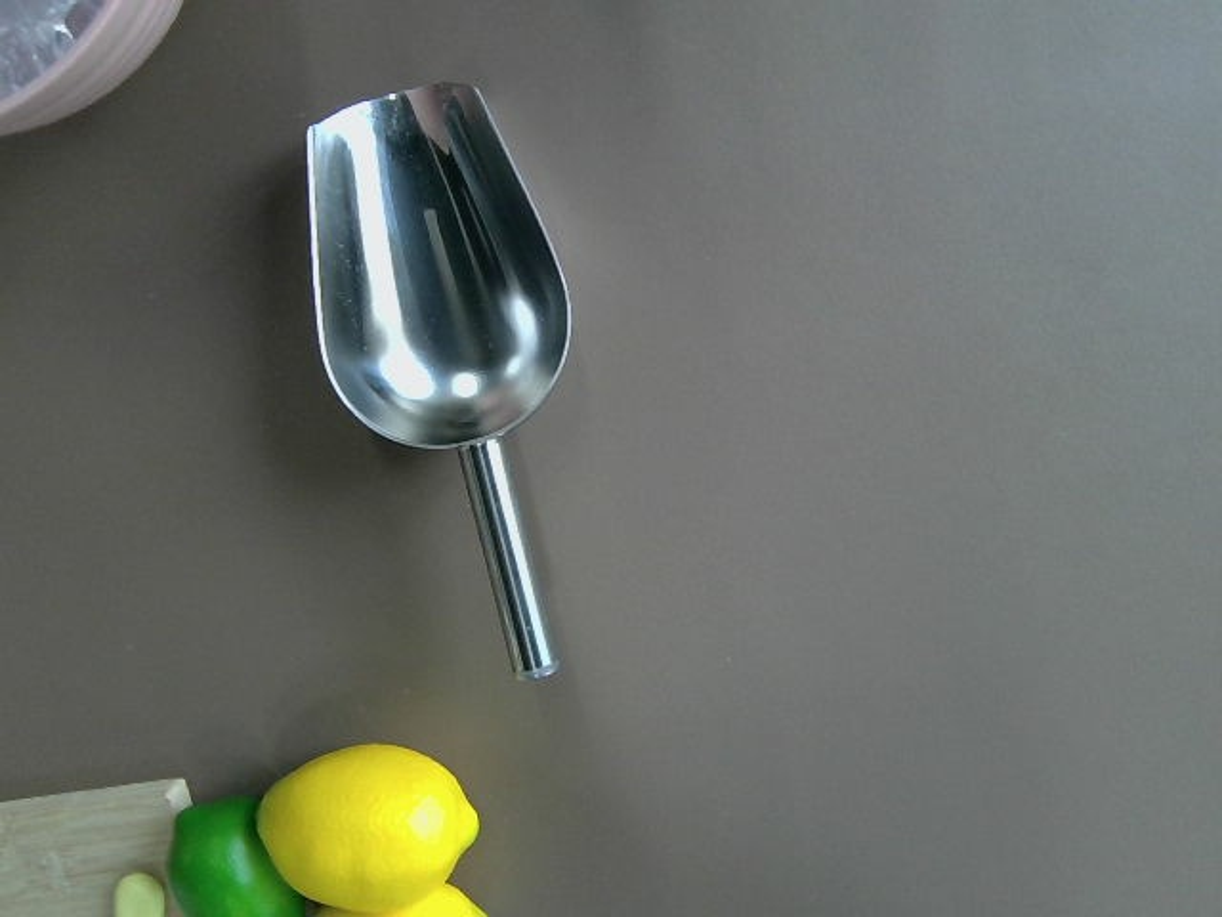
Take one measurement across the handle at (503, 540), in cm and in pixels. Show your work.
Actual size ≈ 9.3 cm
Edge pixels: (479, 444), (538, 677)
Size in the image = √((538 − 479)² + (677 − 444)²) = 240 px
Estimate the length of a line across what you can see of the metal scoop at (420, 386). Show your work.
Actual size ≈ 8.3 cm
Edge pixels: (339, 394), (556, 374)
Size in the image = √((556 − 339)² + (394 − 374)²) = 218 px
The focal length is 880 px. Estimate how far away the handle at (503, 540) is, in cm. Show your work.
Distance from the camera = focal length × actual size ÷ size in the image = 880 × 9.3 ÷ 240 = 34.1 cm
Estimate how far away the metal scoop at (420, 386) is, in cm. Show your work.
Distance from the camera = focal length × actual size ÷ size in the image = 880 × 8.3 ÷ 218 = 33.5 cm
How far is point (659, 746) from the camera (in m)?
0.41
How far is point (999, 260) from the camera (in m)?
0.38
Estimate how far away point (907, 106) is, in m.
0.36
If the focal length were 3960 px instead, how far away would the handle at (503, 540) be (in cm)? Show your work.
Distance from the camera = focal length × actual size ÷ size in the image = 3960 × 9.3 ÷ 240 = 153.4 cm
